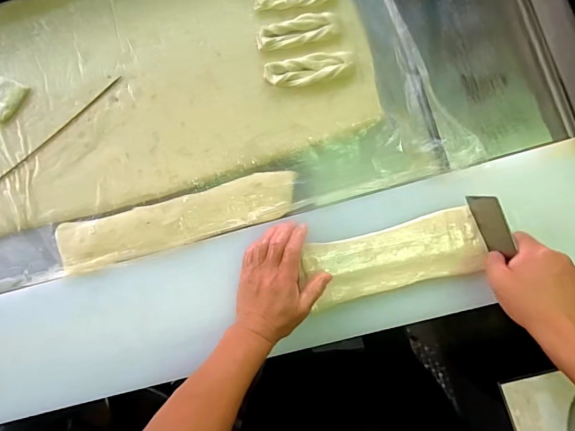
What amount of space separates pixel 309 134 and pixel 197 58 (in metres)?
0.204

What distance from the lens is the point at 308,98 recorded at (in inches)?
20.96

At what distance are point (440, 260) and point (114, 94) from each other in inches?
20.68

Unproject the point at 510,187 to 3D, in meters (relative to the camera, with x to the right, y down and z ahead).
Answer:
(0.297, -0.041, 0.536)

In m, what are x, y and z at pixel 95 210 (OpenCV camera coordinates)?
(-0.295, -0.008, 0.547)

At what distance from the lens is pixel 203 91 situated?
535 millimetres

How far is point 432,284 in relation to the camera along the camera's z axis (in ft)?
1.794

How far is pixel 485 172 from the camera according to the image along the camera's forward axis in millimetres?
528

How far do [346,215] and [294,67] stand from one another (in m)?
0.221

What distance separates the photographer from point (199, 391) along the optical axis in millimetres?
378

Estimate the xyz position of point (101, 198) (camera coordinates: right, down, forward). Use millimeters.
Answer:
(-284, -26, 545)

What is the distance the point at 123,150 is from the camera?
53.9 centimetres

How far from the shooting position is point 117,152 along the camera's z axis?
54.0cm

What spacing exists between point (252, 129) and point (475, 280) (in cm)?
36.5

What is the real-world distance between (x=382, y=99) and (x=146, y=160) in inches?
14.07

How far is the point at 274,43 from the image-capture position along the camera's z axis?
51.9 cm

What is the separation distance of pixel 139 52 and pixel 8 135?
25.4 centimetres

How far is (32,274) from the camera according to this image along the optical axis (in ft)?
1.902
